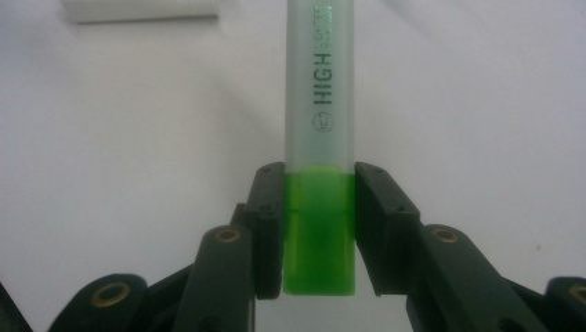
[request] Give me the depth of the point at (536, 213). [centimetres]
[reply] 20
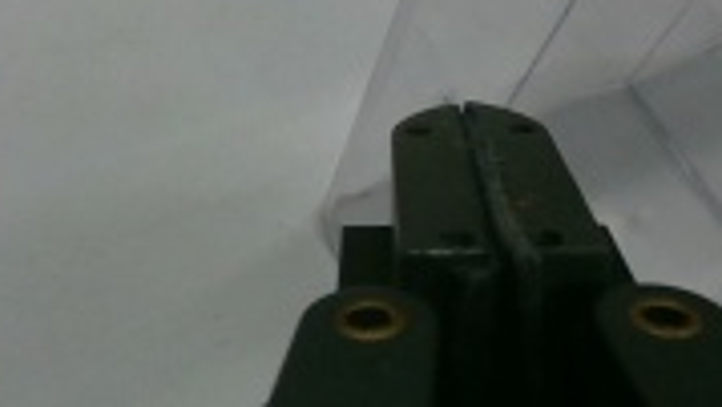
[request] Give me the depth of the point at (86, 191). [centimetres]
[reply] 16
